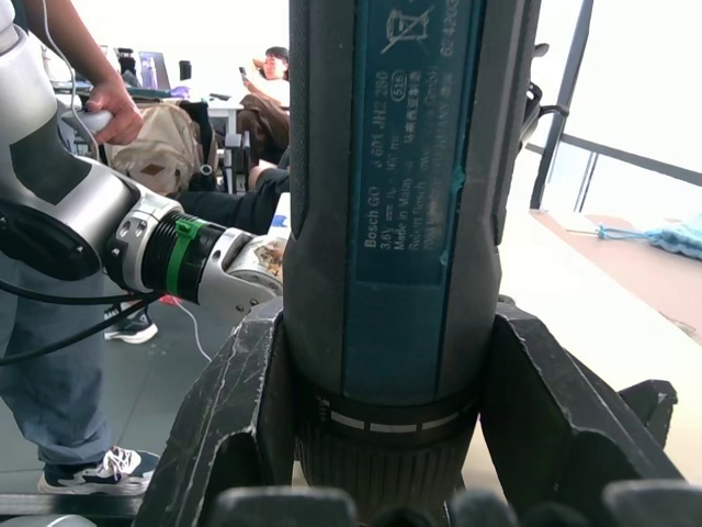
Compute the depth of point (x=317, y=377) in camera coordinates.

0.073 metres

0.4 metres — is point (x=105, y=439) closer than that to the camera? Answer yes or no.

No

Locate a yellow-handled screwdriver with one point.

Yellow-handled screwdriver not found

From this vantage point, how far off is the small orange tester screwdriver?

Not in the image

